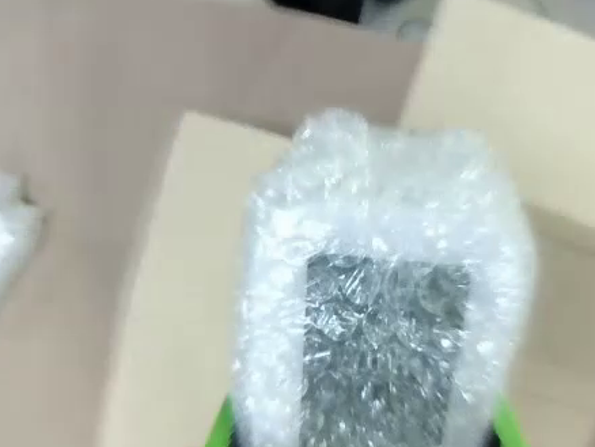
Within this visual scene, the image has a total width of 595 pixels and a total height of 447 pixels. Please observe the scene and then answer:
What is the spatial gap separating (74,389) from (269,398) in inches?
16.62

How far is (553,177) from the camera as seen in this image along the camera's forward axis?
0.851 ft

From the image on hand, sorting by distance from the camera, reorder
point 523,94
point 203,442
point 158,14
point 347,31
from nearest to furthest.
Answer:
point 523,94, point 203,442, point 347,31, point 158,14

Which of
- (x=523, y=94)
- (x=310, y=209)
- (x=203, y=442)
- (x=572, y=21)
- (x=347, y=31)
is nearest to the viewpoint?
(x=310, y=209)

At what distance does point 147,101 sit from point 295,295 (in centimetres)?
37.5

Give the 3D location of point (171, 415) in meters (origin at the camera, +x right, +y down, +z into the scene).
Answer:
(-0.082, 0.121, 0.292)

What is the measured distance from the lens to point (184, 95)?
0.421 meters

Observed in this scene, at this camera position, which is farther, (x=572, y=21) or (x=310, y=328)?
(x=572, y=21)

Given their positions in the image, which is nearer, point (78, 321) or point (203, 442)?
point (203, 442)

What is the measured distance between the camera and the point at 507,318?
100 millimetres

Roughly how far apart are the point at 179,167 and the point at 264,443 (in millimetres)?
204

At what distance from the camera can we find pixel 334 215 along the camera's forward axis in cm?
10.0

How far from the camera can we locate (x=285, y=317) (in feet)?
0.349

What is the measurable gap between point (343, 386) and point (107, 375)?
1.306 feet

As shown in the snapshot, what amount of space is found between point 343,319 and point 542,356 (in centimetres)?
32.2

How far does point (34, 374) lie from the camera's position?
0.460 m

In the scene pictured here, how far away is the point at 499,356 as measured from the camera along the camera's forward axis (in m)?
0.103

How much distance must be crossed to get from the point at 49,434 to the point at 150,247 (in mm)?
326

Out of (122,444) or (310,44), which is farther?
(310,44)

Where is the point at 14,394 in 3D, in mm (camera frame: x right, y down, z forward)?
(-324, 183, 468)

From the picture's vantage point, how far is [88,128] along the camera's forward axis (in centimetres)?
44.3

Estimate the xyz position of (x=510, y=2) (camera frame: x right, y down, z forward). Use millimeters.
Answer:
(590, -649, 1223)

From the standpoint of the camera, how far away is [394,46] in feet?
1.259
